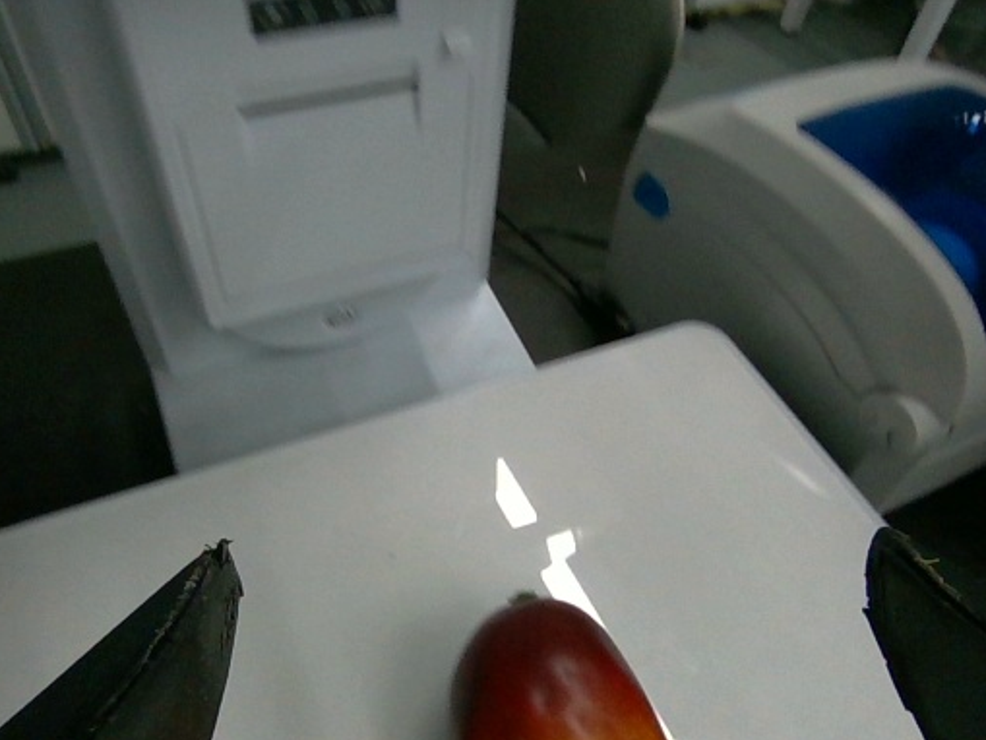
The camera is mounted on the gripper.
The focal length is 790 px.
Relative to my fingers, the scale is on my left.
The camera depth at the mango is 21.9 centimeters.
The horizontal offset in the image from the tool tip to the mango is 1.8 centimeters to the right.
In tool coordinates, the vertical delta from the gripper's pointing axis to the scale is 15.9 centimeters down.
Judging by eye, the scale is 32.6 centimeters from the camera.
